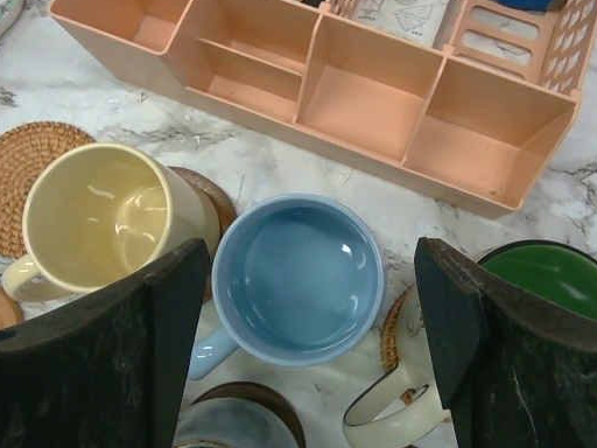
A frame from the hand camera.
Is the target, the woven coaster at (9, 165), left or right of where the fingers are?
Easy: left.
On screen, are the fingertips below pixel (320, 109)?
Yes.
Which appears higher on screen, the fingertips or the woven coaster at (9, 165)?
The woven coaster at (9, 165) is higher in the photo.
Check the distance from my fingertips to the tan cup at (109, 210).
approx 222 millimetres
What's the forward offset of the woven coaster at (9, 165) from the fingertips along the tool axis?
Still 159 millimetres.
